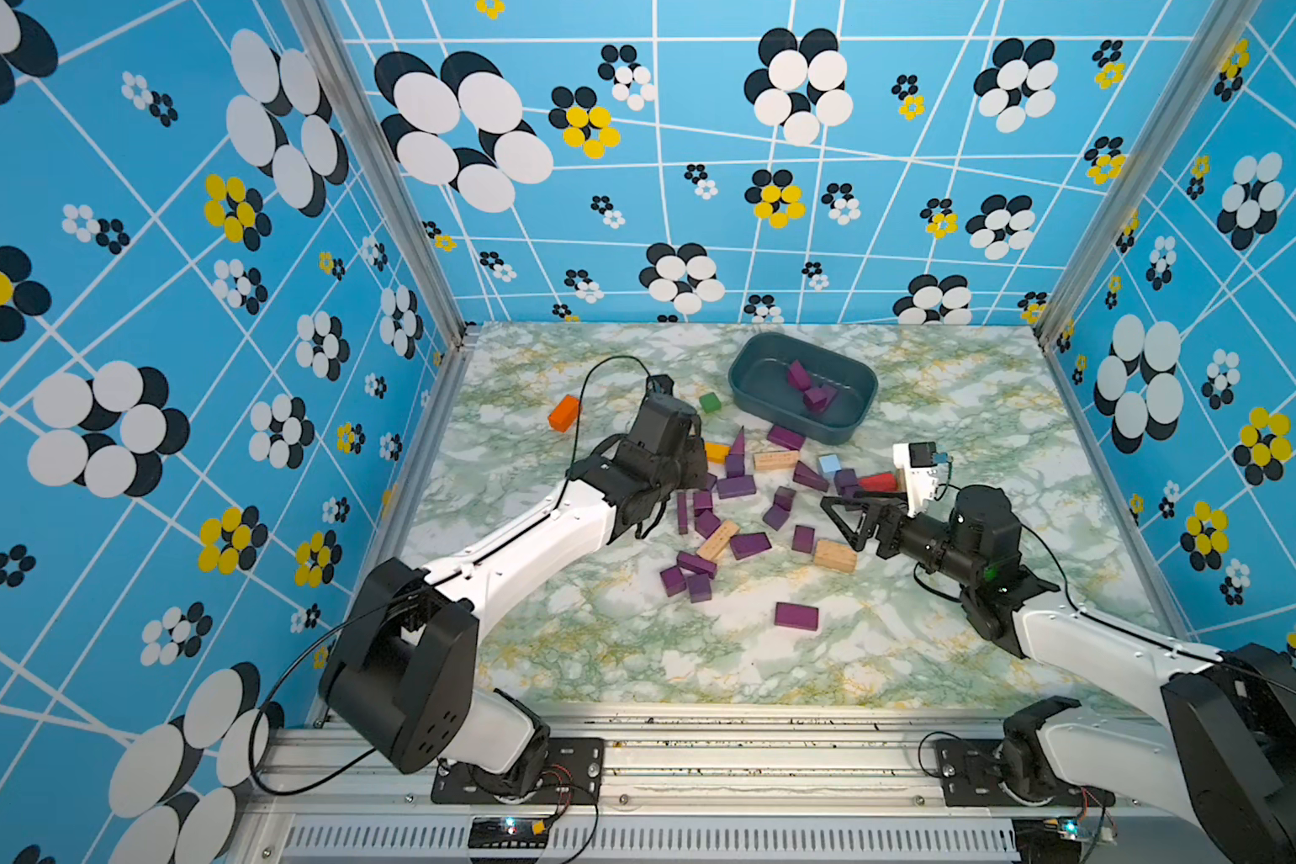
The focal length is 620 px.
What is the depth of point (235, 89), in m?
0.714
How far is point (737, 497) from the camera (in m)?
1.002
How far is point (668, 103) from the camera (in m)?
0.935
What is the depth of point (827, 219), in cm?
108.0
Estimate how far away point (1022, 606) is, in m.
0.628
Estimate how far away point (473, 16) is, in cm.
83.3
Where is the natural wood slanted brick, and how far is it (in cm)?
(711, 552), 92.6 cm
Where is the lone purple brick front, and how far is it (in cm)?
(803, 617), 86.9 cm
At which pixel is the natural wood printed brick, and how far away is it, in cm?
(766, 461), 102.5 cm
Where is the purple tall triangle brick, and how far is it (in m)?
(736, 470), 1.008 m
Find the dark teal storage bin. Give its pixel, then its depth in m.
(855, 382), 1.103 m
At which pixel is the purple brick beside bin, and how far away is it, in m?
(780, 437), 1.063 m
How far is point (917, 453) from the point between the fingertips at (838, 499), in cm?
13.5
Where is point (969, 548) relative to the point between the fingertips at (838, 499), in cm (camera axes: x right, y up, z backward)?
11.4, -2.6, 15.4
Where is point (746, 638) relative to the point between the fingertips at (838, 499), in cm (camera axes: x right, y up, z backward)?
-12.3, -19.7, -1.9
